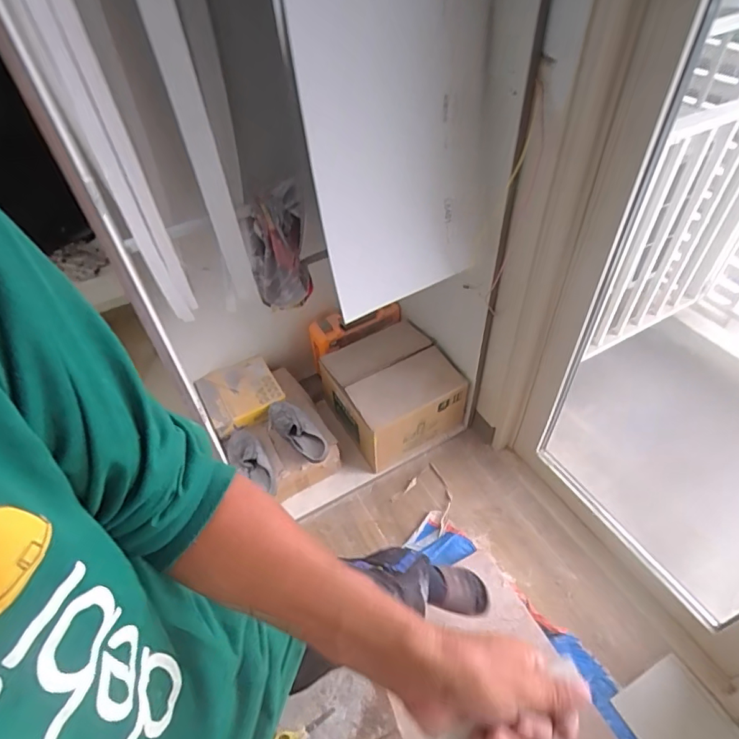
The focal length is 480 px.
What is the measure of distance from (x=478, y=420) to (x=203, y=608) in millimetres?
1271

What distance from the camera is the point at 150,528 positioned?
323mm

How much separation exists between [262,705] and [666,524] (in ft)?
4.839

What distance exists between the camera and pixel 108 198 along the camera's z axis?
793mm

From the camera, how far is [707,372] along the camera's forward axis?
1680 mm

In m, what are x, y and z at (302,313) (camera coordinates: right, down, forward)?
(-0.220, -0.182, 1.579)

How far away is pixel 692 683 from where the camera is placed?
1.153m

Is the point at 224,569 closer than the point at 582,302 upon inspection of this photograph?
Yes

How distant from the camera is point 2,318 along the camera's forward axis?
202 mm

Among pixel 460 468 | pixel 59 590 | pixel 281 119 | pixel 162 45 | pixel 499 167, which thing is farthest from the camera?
pixel 460 468

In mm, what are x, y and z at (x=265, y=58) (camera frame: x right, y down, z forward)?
(-163, -491, 764)

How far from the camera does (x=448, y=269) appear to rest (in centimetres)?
109.8

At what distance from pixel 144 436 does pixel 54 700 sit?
13.7 cm

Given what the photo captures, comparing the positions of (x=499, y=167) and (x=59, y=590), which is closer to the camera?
(x=59, y=590)

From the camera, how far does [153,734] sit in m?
0.324

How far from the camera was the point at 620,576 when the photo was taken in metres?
1.299

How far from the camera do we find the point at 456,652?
32.9 cm

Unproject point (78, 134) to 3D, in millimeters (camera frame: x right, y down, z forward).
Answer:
(-429, -347, 714)

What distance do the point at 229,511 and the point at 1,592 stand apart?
160 millimetres

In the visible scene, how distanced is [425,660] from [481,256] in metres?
1.012

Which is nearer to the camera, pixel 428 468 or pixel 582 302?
pixel 582 302

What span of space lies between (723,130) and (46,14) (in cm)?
147.7

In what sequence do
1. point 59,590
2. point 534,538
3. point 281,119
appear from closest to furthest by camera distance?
point 59,590 < point 281,119 < point 534,538
